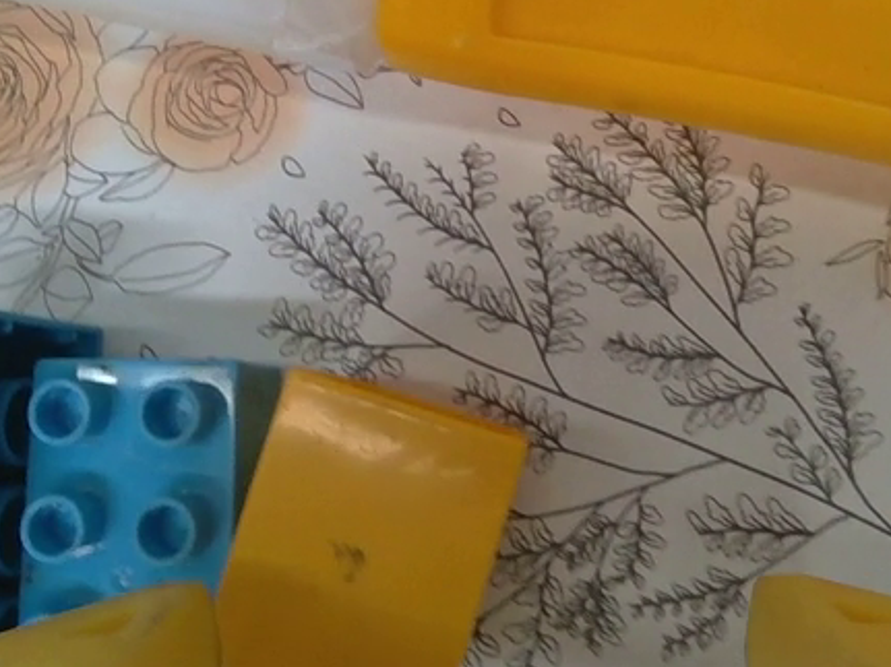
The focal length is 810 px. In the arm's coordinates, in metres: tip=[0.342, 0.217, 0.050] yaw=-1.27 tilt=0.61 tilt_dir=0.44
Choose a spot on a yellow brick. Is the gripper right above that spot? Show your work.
Yellow brick: at (369, 560)
Going straight down, the gripper lands at: (485, 614)
Gap right in the picture ≈ -0.015 m
Gap up in the picture ≈ 0.007 m
Picture right, in the arm's axes = (cos(yaw), sin(yaw)) = (cos(-1.27), sin(-1.27)) = (0.296, -0.955)
Picture up, in the arm's axes = (-sin(yaw), cos(yaw)) = (0.955, 0.296)
Move = gap right · picture right + gap up · picture up = -0.015 · (0.296, -0.955) + 0.007 · (0.955, 0.296) = (0.002, 0.016) m
Goal = tip + move = (0.342, 0.217) + (0.002, 0.016) = (0.344, 0.233) m
Length of the move = √(0.002² + 0.016²) = 0.016 m
Lined up (within 0.02 m)? 0.016 < 0.02, so yes
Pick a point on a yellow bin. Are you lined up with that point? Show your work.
Yellow bin: at (736, 3)
Going straight down, the gripper lands at: (485, 614)
Gap right in the picture ≈ 0.031 m
Gap up in the picture ≈ 0.071 m
Picture right, in the arm's axes = (cos(yaw), sin(yaw)) = (cos(-1.27), sin(-1.27)) = (0.296, -0.955)
Picture up, in the arm's axes = (-sin(yaw), cos(yaw)) = (0.955, 0.296)
Move = gap right · picture right + gap up · picture up = 0.031 · (0.296, -0.955) + 0.071 · (0.955, 0.296) = (0.077, -0.009) m
Goal = tip + move = (0.342, 0.217) + (0.077, -0.009) = (0.419, 0.208) m
Length of the move = √(0.077² + (-0.009)²) = 0.078 m
Lined up (within 0.02 m)? 0.078 ≥ 0.02, so no
